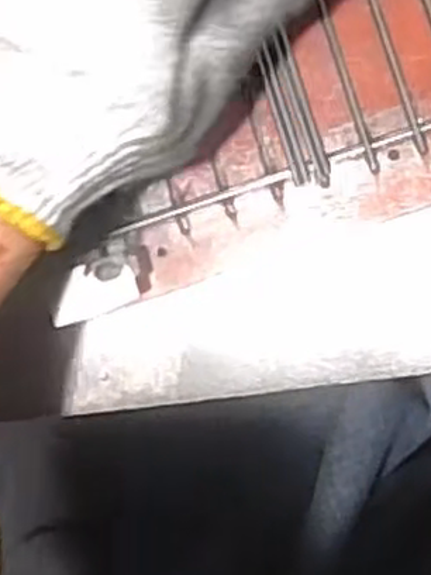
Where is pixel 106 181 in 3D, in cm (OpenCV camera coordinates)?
(-3.8, -3.8, 34.2)

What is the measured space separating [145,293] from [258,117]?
0.084 meters

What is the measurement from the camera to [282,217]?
1.259ft

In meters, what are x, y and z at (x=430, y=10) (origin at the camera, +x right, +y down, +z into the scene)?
(0.084, -0.109, 0.364)

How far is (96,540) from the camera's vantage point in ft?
1.864

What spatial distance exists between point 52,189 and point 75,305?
2.80 inches

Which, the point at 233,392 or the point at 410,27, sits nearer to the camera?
the point at 410,27

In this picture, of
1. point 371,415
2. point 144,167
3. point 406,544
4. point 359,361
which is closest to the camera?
point 144,167

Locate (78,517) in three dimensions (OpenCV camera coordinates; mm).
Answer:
(-79, 133, 584)

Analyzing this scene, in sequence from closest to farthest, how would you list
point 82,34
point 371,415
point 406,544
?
point 82,34, point 406,544, point 371,415

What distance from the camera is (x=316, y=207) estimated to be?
0.380 metres

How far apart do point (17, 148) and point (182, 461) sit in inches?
12.39

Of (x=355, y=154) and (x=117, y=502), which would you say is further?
(x=117, y=502)

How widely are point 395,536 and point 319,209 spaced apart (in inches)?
7.06

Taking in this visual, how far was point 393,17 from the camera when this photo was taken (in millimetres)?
368

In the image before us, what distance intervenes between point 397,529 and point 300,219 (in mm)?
177

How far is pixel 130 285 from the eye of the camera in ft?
1.263

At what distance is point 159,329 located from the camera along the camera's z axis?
1.344 ft

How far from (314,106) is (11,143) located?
12.1 centimetres

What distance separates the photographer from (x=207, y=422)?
2.052ft

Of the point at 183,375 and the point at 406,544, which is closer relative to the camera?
the point at 183,375

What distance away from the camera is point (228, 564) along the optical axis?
0.550 meters

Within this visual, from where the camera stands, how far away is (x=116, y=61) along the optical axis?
320 mm
